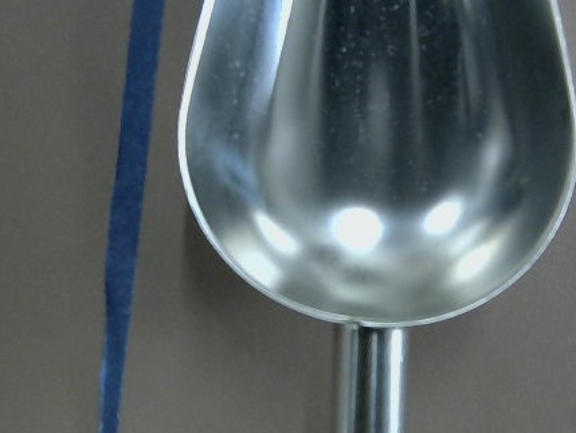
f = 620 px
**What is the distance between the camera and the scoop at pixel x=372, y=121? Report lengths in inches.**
About 7.0 inches.

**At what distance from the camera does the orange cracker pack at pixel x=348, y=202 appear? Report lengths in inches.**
The camera can't see the orange cracker pack from here.

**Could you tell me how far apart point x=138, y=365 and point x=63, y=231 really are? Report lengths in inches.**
Best guess: 1.9 inches.

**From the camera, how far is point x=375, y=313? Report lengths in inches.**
Looks like 6.5 inches.

